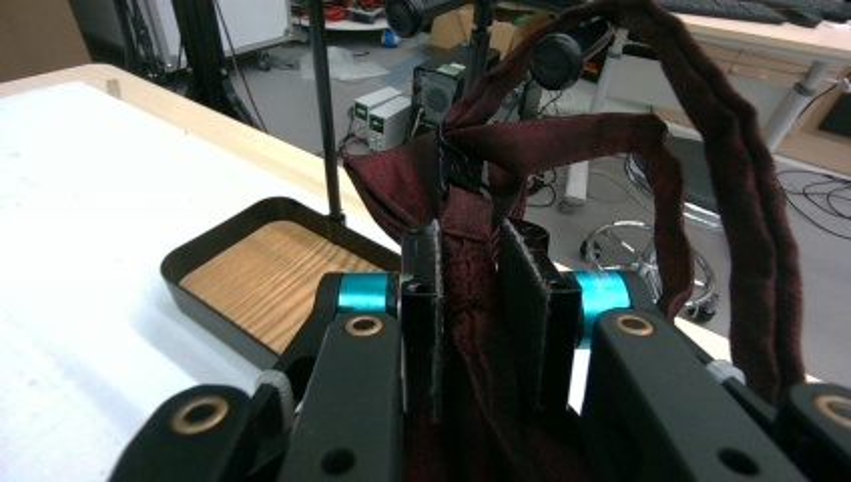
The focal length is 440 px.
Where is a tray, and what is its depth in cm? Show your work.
Position in the image: (243, 274)
Edge pixels: (201, 323), (334, 224)
Size in pixels = sqrt((334 - 201)**2 + (323 - 224)**2) = 166 px
Physical size ~ 10.2 cm
Depth = focal length * physical size / size in pixels = 440 * 10.2 / 166 = 27.0 cm
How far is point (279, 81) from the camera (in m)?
2.156
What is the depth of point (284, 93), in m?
2.056
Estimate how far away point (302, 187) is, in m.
0.373
